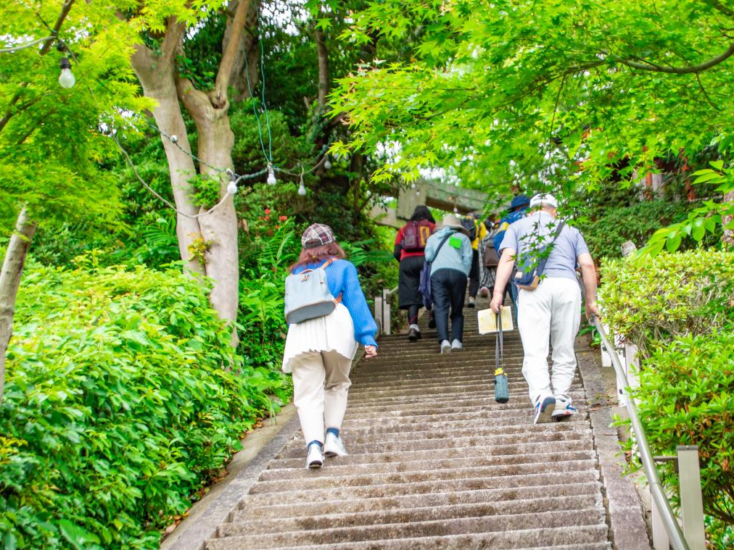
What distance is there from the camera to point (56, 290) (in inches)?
357

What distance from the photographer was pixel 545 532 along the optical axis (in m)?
5.25

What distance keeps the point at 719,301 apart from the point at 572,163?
6.63 feet

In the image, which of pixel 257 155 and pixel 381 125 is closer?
pixel 381 125

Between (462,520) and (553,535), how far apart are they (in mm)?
629

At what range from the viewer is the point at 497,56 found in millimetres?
4036

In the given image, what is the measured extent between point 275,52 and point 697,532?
12.9m

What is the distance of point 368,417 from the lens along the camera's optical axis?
8608mm

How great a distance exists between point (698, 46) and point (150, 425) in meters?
4.72

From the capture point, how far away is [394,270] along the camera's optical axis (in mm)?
16253

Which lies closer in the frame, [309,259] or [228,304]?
[309,259]

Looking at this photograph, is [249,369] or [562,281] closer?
[562,281]

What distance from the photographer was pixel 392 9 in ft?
16.0

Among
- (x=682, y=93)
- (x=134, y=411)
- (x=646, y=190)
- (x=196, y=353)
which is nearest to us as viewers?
(x=682, y=93)

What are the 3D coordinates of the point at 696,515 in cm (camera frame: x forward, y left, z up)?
(352, -137, -100)

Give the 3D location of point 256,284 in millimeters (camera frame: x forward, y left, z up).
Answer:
(11666, 1456, -118)

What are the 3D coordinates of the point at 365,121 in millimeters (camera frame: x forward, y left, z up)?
(7019, 9, 1255)

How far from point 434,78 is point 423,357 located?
6.11 metres

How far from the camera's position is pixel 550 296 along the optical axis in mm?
7061

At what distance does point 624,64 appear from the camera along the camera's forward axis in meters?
3.91

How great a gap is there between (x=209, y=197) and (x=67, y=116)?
595 centimetres

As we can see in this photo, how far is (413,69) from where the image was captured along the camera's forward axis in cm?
724

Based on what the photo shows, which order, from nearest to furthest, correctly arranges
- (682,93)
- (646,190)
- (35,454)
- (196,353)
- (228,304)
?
(682,93), (35,454), (196,353), (228,304), (646,190)
